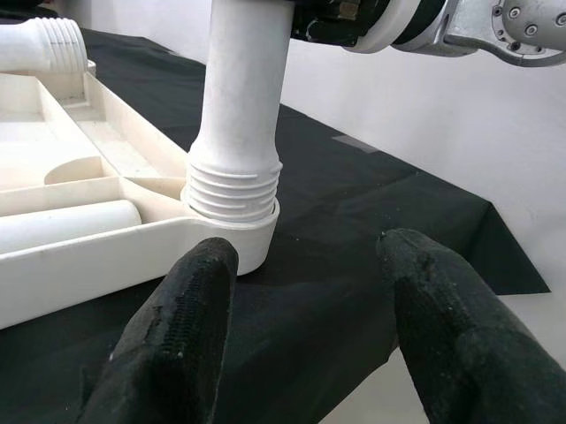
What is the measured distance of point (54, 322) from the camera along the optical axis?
196 mm

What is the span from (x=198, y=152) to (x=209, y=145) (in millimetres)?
10

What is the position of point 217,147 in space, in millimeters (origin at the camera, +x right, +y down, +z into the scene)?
(-42, -39, 222)

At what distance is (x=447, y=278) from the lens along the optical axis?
0.070m

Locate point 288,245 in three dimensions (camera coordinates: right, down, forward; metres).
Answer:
(0.002, 0.028, 0.306)

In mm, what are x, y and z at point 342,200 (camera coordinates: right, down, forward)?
(62, -13, 398)

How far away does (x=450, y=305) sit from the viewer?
65 millimetres

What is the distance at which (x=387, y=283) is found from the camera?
0.091 m

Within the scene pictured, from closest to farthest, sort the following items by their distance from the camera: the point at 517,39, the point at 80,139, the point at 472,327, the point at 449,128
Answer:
1. the point at 472,327
2. the point at 517,39
3. the point at 80,139
4. the point at 449,128

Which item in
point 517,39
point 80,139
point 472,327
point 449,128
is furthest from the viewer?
point 449,128

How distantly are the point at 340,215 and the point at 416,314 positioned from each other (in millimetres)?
297

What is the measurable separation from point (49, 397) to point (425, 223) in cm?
35.1

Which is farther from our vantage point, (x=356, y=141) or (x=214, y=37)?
(x=356, y=141)

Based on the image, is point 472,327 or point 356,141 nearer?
point 472,327

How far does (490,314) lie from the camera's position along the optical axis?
0.062 metres

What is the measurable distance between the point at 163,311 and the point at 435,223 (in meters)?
0.379

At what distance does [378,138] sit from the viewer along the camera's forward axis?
1.696 feet

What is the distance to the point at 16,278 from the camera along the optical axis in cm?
18.6

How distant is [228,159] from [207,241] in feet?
0.441

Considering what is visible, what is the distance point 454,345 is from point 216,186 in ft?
0.621

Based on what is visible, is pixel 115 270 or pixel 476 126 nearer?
pixel 115 270

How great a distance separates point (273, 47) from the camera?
7.81 inches

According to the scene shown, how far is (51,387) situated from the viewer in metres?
0.169
